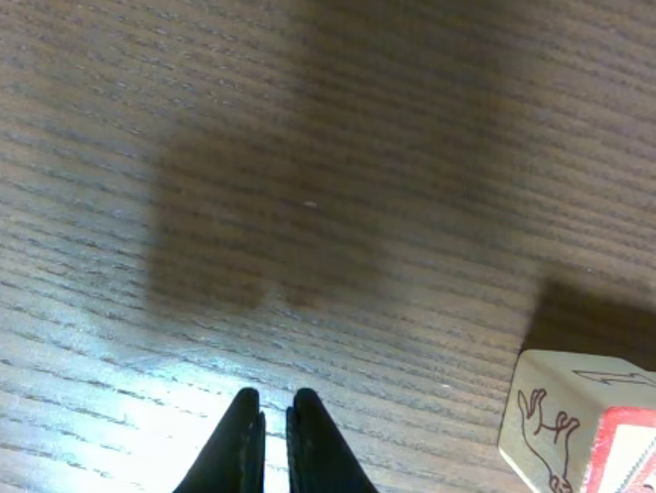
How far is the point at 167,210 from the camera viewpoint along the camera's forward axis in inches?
4.27

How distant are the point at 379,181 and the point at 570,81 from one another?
1.97 inches

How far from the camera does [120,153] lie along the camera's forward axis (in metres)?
0.104

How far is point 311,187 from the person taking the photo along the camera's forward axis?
0.114 m

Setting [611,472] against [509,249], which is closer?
[611,472]

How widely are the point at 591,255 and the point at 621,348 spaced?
0.027 meters

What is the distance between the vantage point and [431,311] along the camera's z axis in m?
0.124

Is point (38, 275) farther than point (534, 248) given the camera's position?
No

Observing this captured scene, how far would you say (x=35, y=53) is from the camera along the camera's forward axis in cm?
9.8

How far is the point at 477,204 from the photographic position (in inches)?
4.79

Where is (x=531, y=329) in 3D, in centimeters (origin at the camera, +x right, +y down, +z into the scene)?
(5.0, 2.1, 13.0)

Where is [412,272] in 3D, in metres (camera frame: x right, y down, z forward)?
(0.020, 0.006, 0.122)

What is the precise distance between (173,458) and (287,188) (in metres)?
0.072

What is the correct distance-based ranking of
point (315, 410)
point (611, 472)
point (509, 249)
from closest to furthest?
point (315, 410) → point (611, 472) → point (509, 249)

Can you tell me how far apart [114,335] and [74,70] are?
6.0 centimetres

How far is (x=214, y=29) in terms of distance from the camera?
104 mm

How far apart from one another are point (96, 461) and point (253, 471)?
0.061m

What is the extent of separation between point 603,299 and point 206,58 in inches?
4.46

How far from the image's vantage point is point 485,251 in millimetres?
124

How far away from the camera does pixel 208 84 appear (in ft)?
0.346

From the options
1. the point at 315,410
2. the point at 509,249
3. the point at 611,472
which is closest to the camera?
the point at 315,410

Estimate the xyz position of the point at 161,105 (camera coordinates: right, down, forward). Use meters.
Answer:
(-0.037, -0.031, 0.104)
